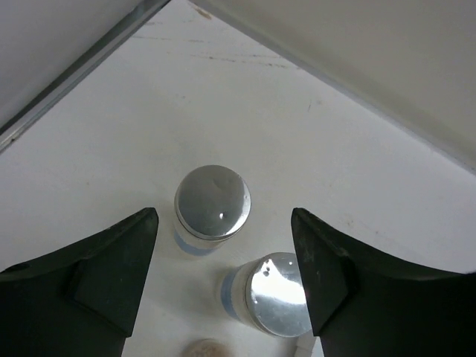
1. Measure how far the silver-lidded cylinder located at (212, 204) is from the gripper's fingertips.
About 6.8cm.
